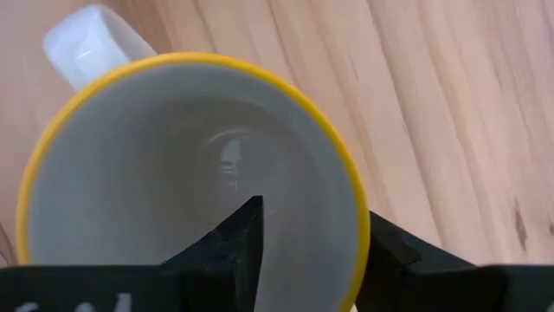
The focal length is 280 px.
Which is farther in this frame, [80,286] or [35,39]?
[35,39]

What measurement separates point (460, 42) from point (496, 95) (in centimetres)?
3.9

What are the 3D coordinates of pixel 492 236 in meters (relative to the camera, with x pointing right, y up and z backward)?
(0.139, -0.050, -0.178)

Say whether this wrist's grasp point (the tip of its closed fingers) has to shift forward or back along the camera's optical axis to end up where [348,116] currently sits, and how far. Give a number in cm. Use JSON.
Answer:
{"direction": "forward", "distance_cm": 6.1}

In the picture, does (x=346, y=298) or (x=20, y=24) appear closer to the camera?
(x=346, y=298)

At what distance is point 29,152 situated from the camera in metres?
0.168

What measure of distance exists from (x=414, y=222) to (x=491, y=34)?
122 mm

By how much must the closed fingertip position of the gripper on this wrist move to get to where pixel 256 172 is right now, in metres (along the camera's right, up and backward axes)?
(-0.021, 0.011, -0.045)

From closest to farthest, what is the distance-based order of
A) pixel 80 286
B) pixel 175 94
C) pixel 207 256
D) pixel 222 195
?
pixel 80 286 < pixel 207 256 < pixel 175 94 < pixel 222 195

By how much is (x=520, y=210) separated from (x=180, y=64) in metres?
0.217

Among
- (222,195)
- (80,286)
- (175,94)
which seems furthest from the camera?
(222,195)

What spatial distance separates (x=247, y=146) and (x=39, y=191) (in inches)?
3.73

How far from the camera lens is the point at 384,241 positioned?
0.070 metres

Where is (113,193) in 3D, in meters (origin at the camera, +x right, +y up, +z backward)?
(-0.052, -0.012, -0.091)

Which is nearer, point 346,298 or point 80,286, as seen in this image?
point 80,286

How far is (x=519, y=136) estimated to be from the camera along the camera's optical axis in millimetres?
173

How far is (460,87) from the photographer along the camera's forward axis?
0.169m

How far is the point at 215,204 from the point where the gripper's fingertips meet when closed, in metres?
0.065

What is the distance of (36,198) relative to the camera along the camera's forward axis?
6.7 centimetres

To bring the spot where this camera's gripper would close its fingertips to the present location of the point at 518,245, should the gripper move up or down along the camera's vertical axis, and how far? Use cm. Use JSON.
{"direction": "down", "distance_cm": 3.8}

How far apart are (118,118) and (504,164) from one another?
0.691 feet

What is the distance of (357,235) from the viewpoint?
0.069 meters

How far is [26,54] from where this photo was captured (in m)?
0.163

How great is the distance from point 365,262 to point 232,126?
9.2cm

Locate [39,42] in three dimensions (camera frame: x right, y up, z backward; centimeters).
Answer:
(-13.8, 6.7, -16.3)

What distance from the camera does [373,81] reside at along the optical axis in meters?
0.168

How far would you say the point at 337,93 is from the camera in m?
0.168
